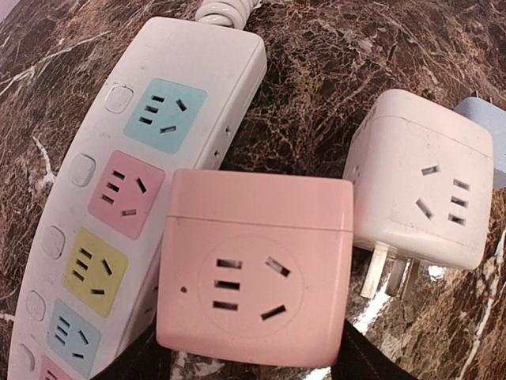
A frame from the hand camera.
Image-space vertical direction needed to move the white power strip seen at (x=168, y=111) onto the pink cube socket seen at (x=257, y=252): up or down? down
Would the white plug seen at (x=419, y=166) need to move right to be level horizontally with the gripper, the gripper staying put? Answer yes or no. no
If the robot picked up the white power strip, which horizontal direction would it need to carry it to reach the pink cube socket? right
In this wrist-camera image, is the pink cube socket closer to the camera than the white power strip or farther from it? closer
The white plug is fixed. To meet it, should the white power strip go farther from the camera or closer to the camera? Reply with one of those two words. closer
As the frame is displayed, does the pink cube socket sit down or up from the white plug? down
